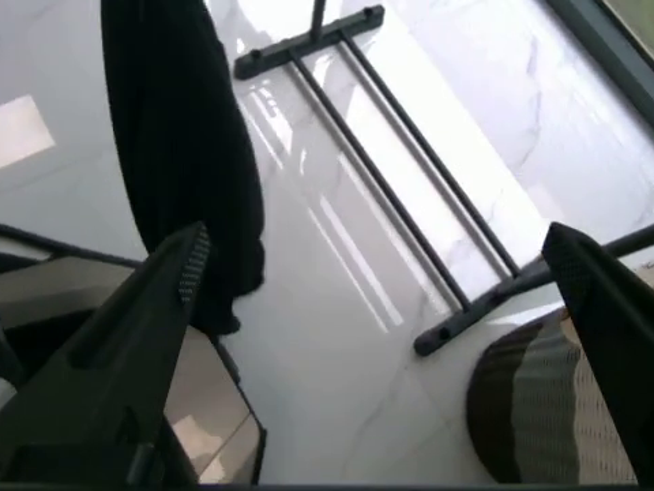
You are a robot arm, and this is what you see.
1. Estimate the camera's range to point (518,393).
26.8 inches
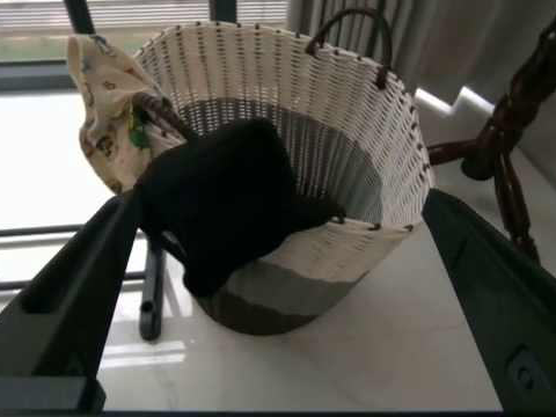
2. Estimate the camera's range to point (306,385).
27.8 inches
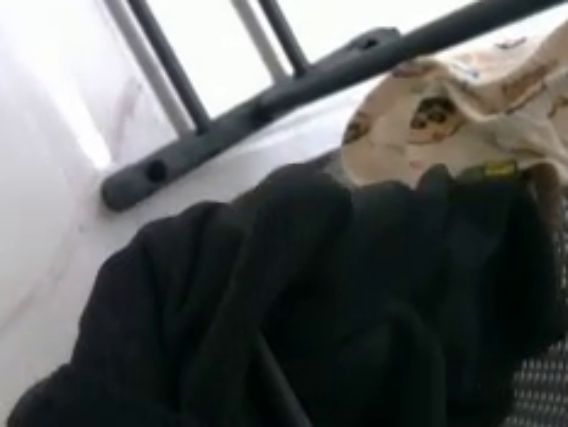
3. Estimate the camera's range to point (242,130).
35.8 inches
